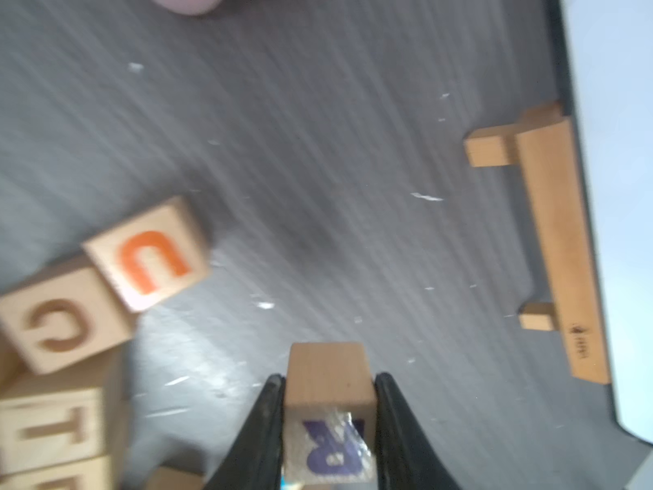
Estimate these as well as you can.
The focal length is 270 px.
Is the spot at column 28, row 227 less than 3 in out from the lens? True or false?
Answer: false
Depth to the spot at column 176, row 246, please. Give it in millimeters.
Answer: ~100 mm
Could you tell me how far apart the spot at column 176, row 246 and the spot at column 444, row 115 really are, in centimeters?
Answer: ~15.8 cm
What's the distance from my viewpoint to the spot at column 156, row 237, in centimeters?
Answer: ~9.7 cm
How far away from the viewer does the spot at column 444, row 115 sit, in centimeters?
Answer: ~16.2 cm
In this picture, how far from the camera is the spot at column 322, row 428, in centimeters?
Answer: ~7.6 cm
